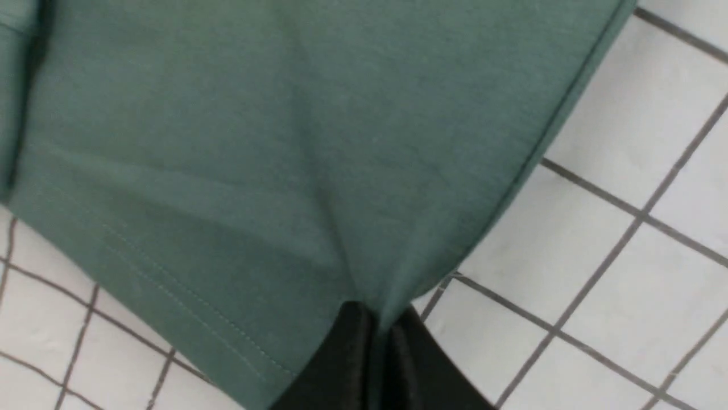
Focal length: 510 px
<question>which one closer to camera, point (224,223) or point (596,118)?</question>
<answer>Point (596,118).</answer>
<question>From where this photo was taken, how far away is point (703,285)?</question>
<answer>About 16.7 cm.</answer>
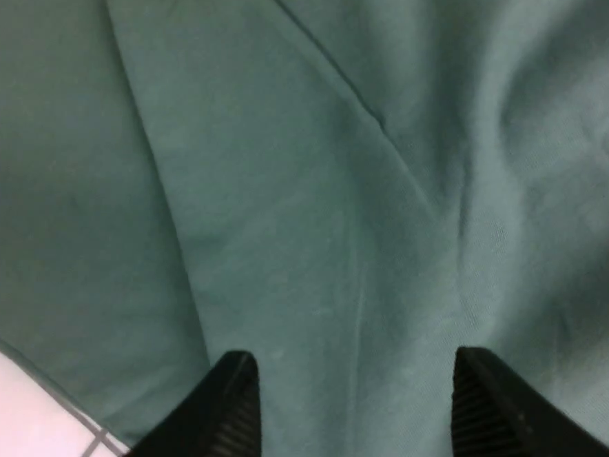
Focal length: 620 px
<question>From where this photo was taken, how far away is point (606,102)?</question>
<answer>About 19.0 cm.</answer>
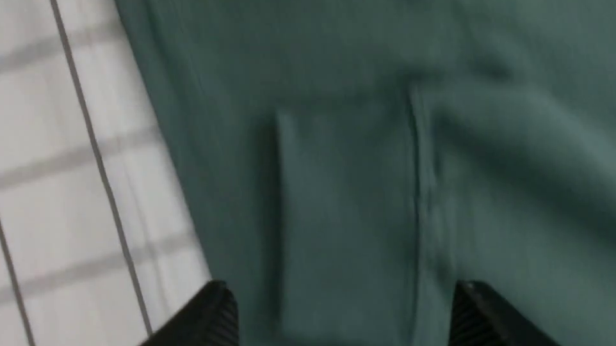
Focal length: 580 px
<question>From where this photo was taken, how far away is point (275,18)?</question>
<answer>About 24.4 cm.</answer>
